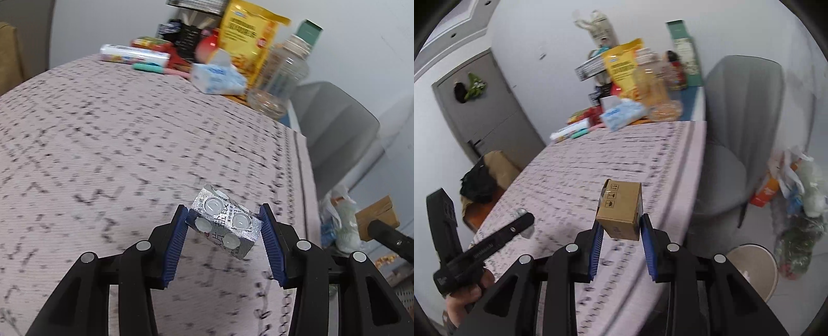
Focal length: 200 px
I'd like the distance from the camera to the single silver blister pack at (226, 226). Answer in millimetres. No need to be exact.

102mm.

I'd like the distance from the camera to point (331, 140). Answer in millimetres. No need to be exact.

651mm.

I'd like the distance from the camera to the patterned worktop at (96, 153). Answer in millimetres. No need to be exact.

228mm.

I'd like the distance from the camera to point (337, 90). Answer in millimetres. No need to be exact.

671mm.

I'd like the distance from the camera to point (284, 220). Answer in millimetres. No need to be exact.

251mm.

